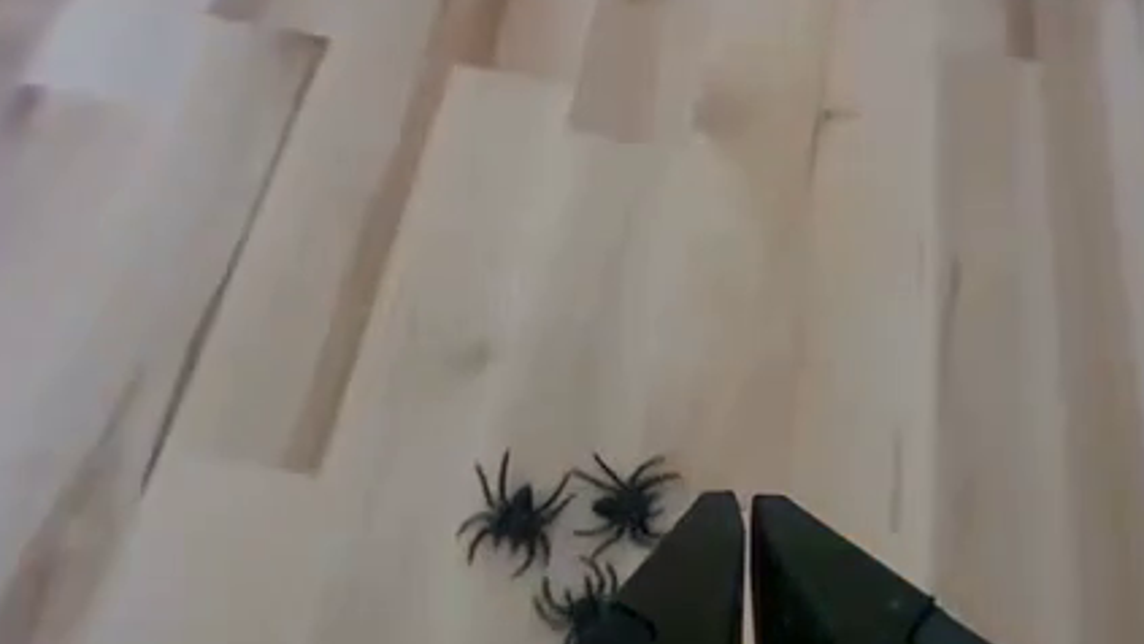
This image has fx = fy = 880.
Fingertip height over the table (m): 0.14
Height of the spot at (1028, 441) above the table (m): 0.00
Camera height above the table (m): 0.24
